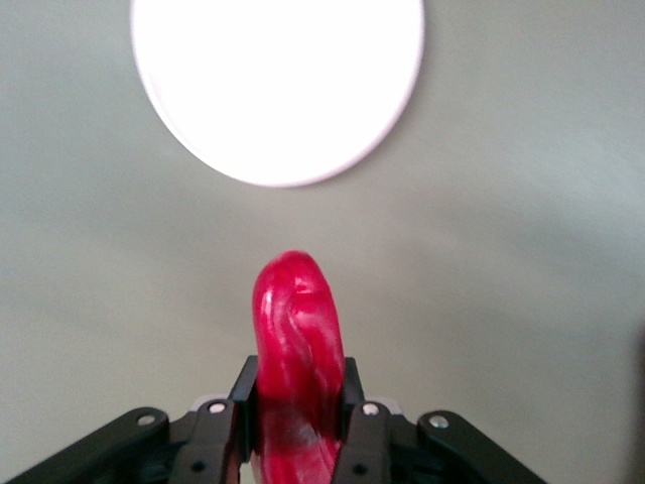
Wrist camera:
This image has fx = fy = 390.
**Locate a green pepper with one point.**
Not found

**Which has the lower depth value, pixel (590, 89) or pixel (461, 389)?**
Pixel (590, 89)

**From this vantage point, how far off is pixel (203, 391)? Round it.**
15 inches

